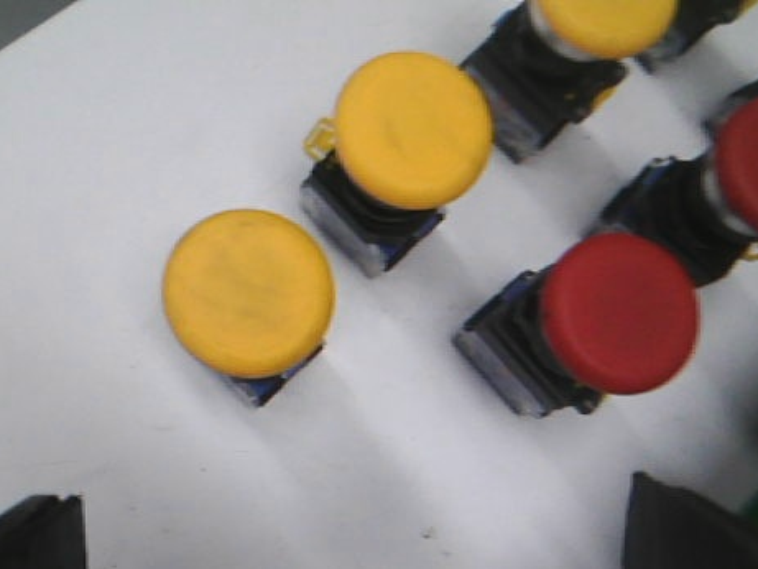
**Could you estimate how far the red-capped button @ 619,300 is from the camera?
a) 19 centimeters
b) 36 centimeters**
a) 19 centimeters

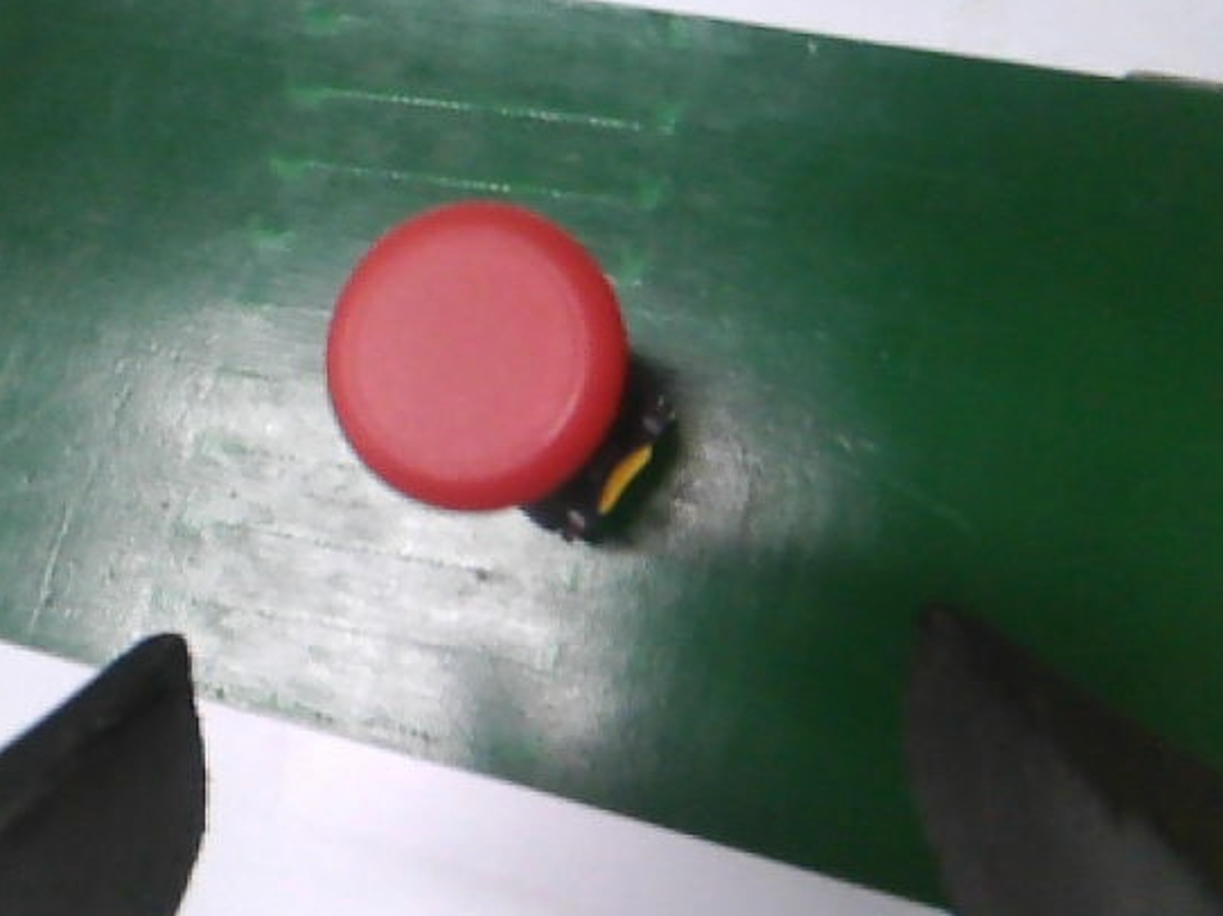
**Could you estimate how far the red button is from the camera?
a) 14 centimeters
b) 24 centimeters
c) 8 centimeters**
a) 14 centimeters

